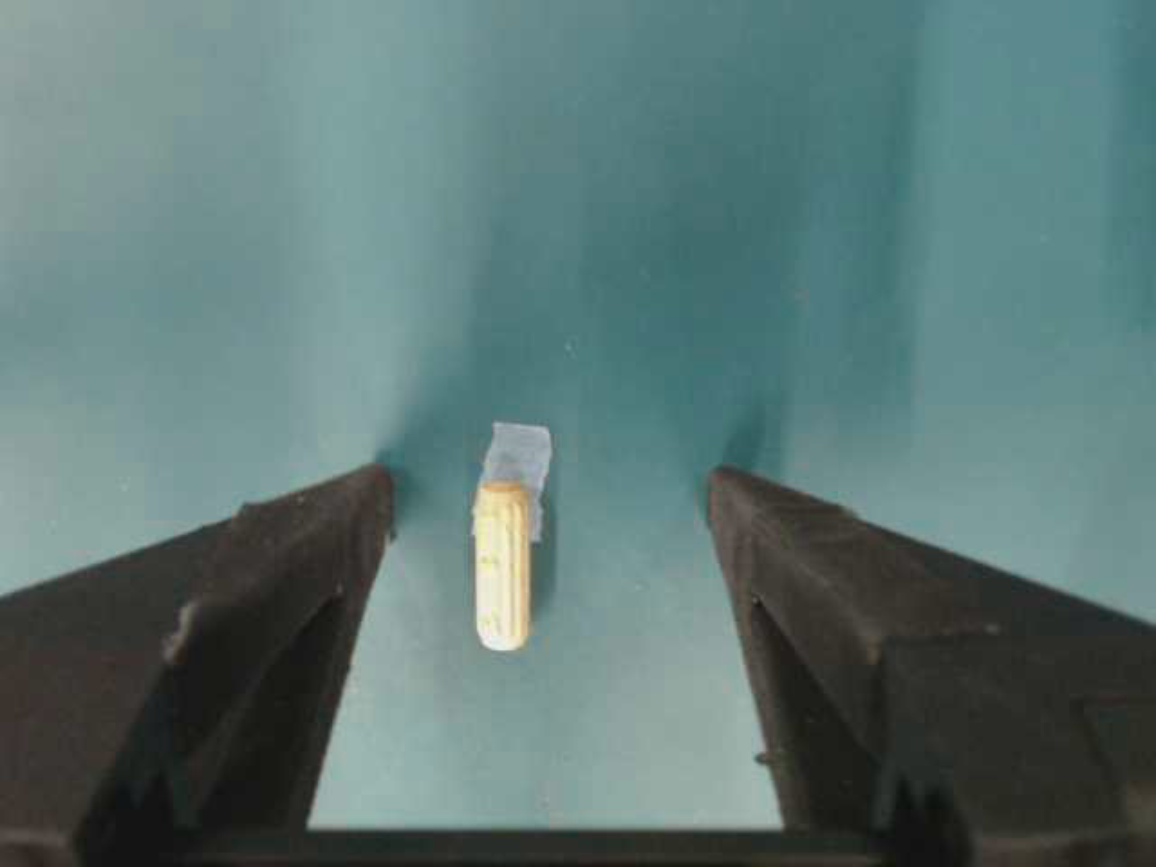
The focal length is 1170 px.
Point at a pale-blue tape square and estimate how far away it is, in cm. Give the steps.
Pixel: (519, 448)
Opposite edges: (481, 476), (546, 485)
Apparent size = sqrt((546 - 481)^2 + (485 - 476)^2) = 66 px
True size: about 1.0 cm
Distance = focal length * true size / apparent size = 1170 * 1.0 / 66 = 17.7 cm
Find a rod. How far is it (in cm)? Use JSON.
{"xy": [504, 562], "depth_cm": 18.0}
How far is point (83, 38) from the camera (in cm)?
16.9
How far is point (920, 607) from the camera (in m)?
0.095
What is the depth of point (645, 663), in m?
0.191
